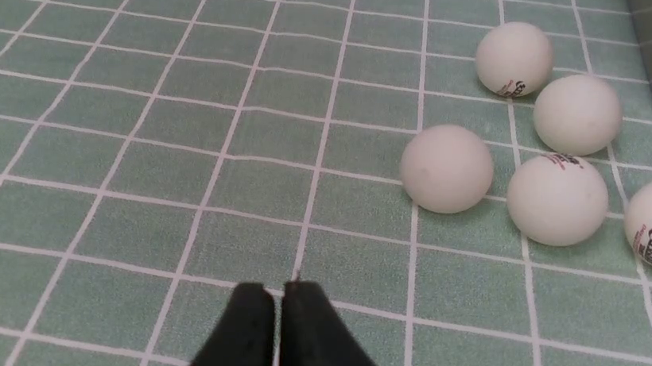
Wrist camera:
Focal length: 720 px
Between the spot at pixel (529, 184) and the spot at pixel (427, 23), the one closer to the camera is the spot at pixel (529, 184).
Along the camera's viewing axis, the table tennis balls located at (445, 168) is 12.4 in out.
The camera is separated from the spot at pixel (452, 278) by 12.1 in.
